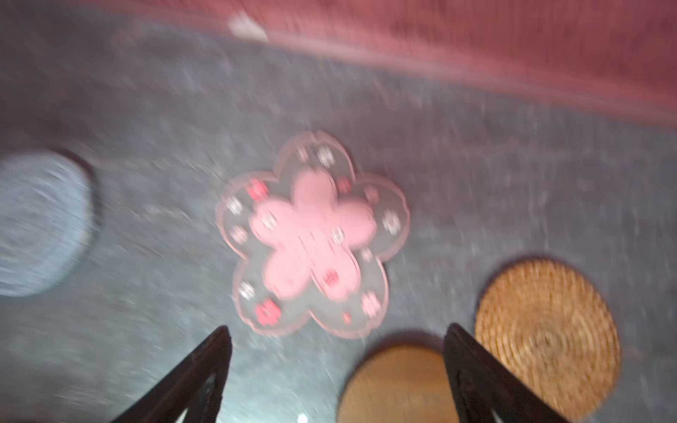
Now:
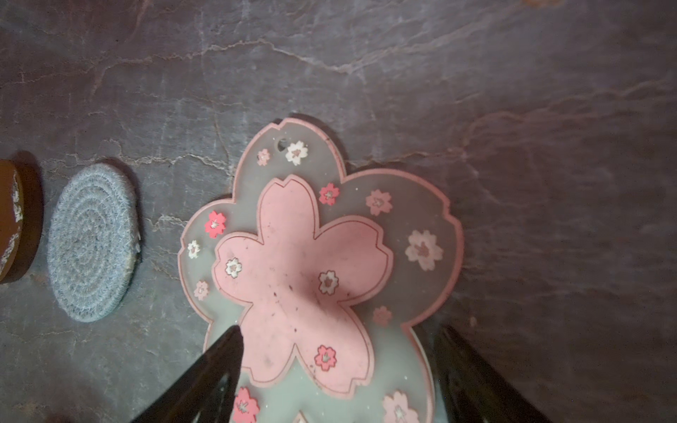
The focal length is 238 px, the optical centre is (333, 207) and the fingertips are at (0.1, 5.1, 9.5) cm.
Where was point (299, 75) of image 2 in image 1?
[271, 121]
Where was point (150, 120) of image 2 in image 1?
[131, 131]
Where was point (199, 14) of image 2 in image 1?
[185, 62]
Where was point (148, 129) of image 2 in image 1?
[129, 138]
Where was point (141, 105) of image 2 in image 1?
[120, 119]
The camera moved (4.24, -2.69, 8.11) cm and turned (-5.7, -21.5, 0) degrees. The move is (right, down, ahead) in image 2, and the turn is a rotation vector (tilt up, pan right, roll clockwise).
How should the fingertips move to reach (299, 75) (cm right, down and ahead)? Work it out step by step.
Same point in image 1: (271, 121)
Lens distortion: small
Corrected for the turn = (271, 121) rotated by (5.7, 21.5, 0) degrees = (361, 96)
Disparity in x = 361 - 299 = 62 px
Pixels from centre = 361 - 333 = 28 px
Depth = (focal length * move right - pixels from centre * move ahead) / disparity = (238 * 4.24 - 28 * 8.11) / 62 = (1009.12 - 227.08) / 62 = 782.04 / 62 = 12.6 cm
Right of the camera ~ -1.8 cm
Down from the camera ~ -6.5 cm
From the fingertips = (right, down, depth) - fingertips = (-1.8, -6.5, 12.6) - (0.1, 5.1, 9.5) = (-1.9, -11.6, 3.1) cm
Is that point where the fingertips would close? no
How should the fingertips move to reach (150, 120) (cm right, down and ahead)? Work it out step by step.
Same point in image 1: (131, 131)
Lens distortion: small
Corrected for the turn = (131, 131) rotated by (5.7, 21.5, 0) degrees = (248, 122)
Disparity in x = 248 - 150 = 98 px
Pixels from centre = 248 - 333 = -85 px
Depth = (focal length * move right - pixels from centre * move ahead) / disparity = (238 * 4.24 - (-85) * 8.11) / 98 = (1009.12 - (-689.35)) / 98 = 1698.47 / 98 = 17.3 cm
Right of the camera ~ -13.4 cm
Down from the camera ~ -5.9 cm
From the fingertips = (right, down, depth) - fingertips = (-13.4, -5.9, 17.3) - (0.1, 5.1, 9.5) = (-13.5, -11.0, 7.8) cm
Is that point where the fingertips would close? no
